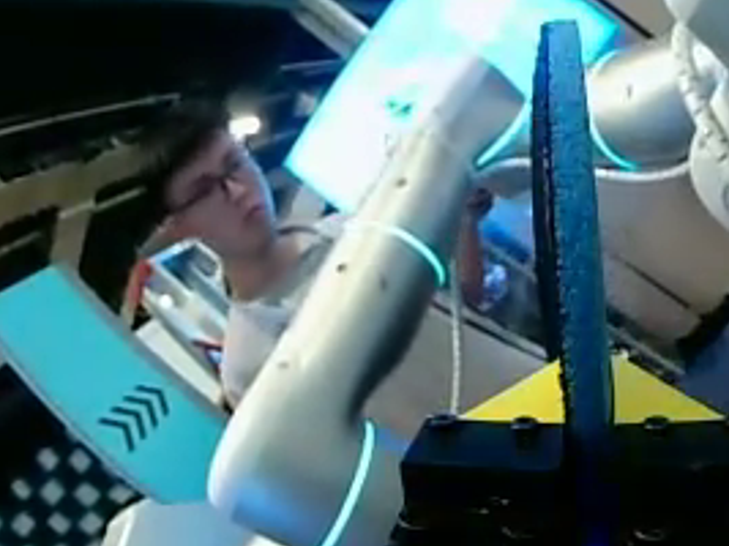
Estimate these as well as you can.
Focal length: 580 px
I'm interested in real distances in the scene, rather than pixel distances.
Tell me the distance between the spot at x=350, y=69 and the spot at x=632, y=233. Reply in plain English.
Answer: Straight-line distance, the spot at x=350, y=69 to the spot at x=632, y=233: 1.2 m.
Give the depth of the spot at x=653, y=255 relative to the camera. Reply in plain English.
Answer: The spot at x=653, y=255 appears at a camera distance of 2.0 m.
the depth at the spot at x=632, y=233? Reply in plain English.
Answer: The depth at the spot at x=632, y=233 is 2.0 m.
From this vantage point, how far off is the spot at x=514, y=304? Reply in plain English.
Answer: Along the camera's viewing axis, the spot at x=514, y=304 is 2.2 m out.
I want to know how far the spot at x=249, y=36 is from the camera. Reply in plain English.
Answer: From the lens, the spot at x=249, y=36 is about 6.4 m away.
